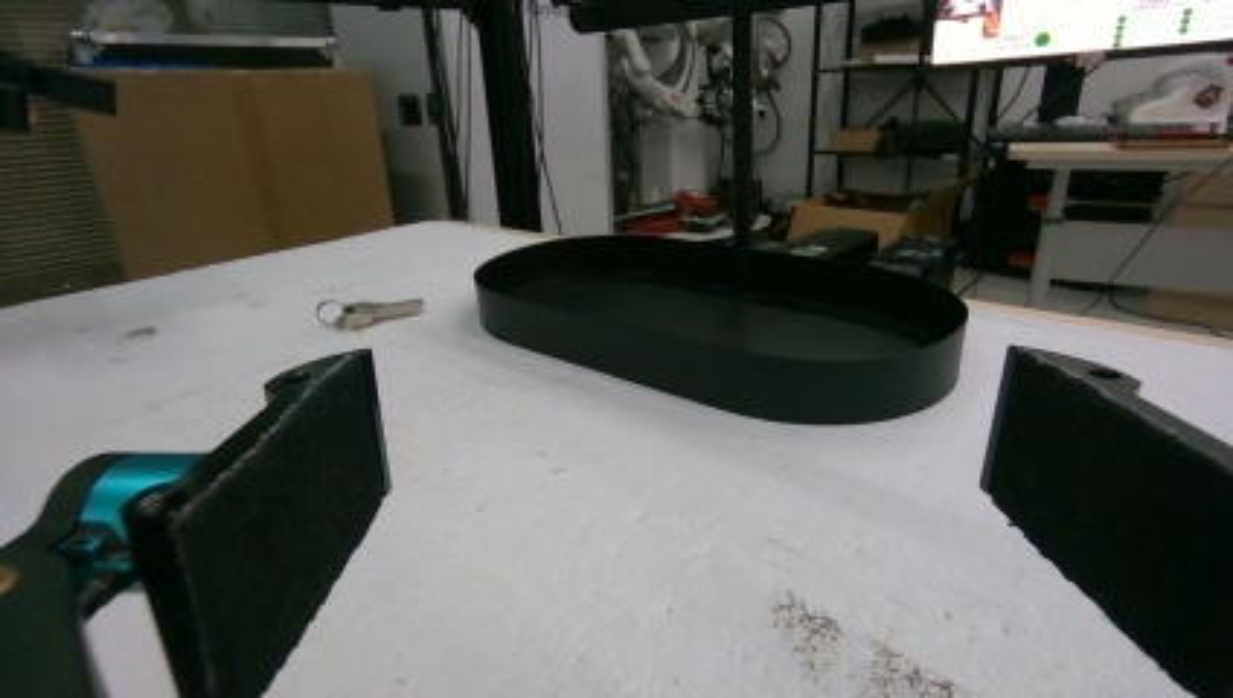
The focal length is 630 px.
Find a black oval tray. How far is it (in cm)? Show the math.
Pixel: (786, 338)
Edges: (478, 294), (959, 363)
Span in pixels = sqrt((959 - 478)^2 + (363 - 294)^2) = 486 px
Physical span ≈ 25.2 cm
Depth = focal length * physical span / span in pixels = 630 * 25.2 / 486 = 32.7 cm
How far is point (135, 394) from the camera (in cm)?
33.1
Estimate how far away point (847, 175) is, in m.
3.180
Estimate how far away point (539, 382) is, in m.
0.319
